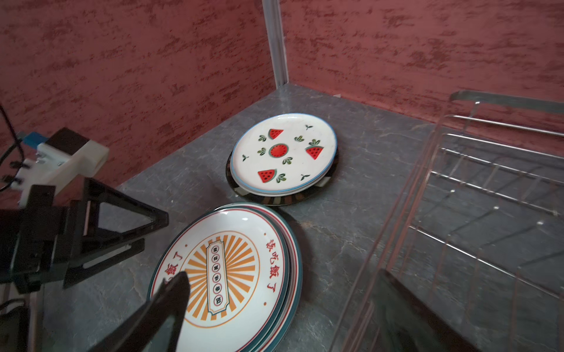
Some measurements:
Looking down the gripper's axis, how far ahead of the tips is the dish rack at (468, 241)? Round it.
I'd say 13cm.
How far is the dish rack laterally from where the fingertips are? Round it.
It's 25cm right.
